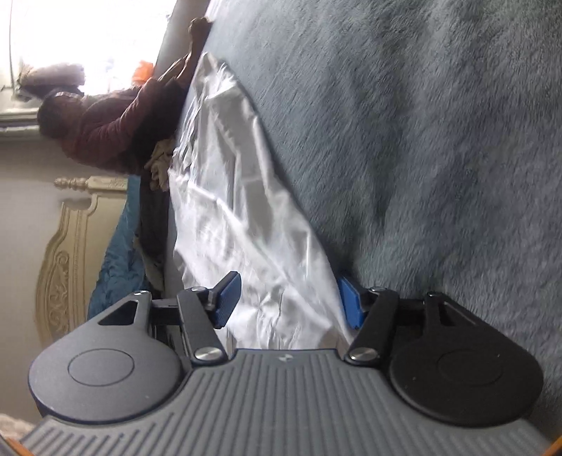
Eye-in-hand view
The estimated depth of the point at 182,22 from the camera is 45.6 inches.
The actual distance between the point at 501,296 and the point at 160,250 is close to 37.3 inches.
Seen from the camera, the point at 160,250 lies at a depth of 33.7 inches.
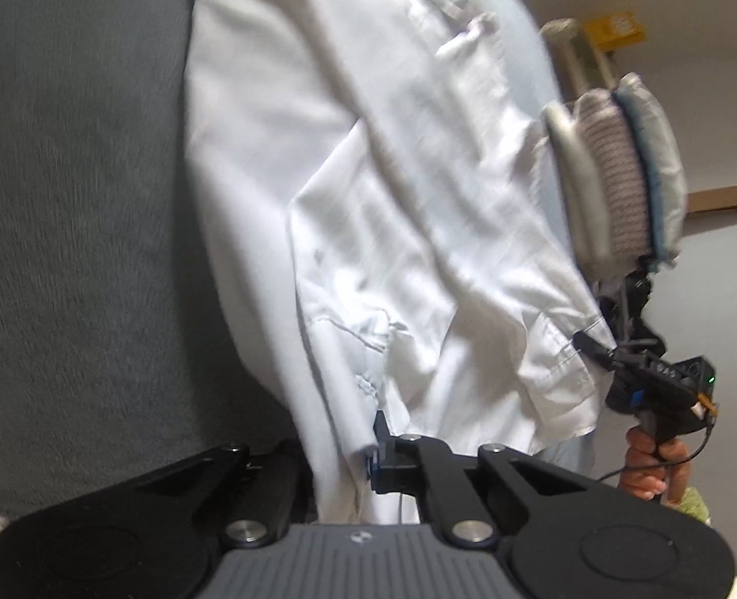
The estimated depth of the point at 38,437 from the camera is 3.6 inches.
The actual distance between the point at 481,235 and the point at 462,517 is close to 10.2 inches.
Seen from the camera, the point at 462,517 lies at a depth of 2.4 inches.
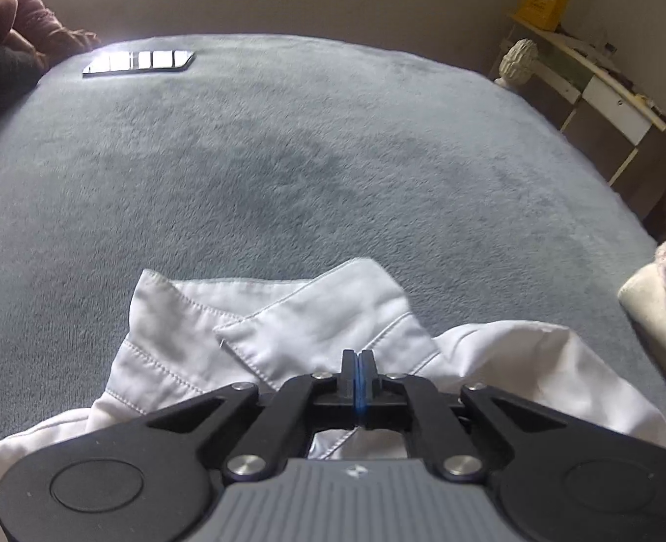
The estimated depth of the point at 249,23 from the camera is 38.9 inches.
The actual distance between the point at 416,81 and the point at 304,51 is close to 7.1 inches.
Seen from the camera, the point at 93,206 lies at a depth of 9.1 inches.
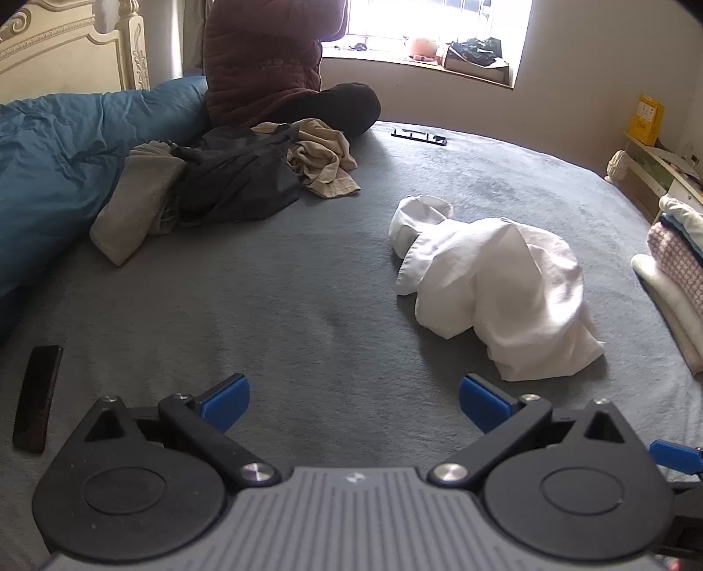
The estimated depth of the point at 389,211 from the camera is 22.4 inches.
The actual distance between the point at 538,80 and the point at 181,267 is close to 69.5 inches.
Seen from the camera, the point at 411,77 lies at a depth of 52.4 inches.
